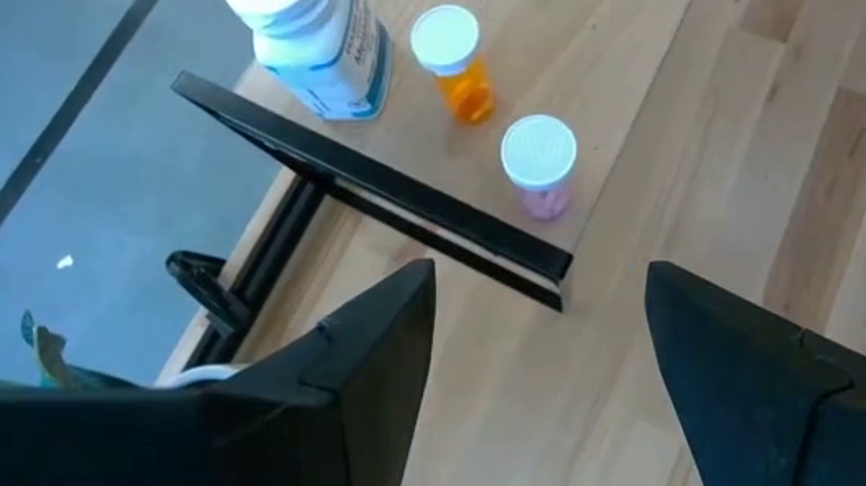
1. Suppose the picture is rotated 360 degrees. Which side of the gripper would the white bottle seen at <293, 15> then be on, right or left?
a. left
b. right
a
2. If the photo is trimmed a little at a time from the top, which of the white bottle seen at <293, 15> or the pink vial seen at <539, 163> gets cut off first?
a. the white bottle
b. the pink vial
a
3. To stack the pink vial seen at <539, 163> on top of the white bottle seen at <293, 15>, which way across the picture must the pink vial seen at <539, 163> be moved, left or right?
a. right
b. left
b
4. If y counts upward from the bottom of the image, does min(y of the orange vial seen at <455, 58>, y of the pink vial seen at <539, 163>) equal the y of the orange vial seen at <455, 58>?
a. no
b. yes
a
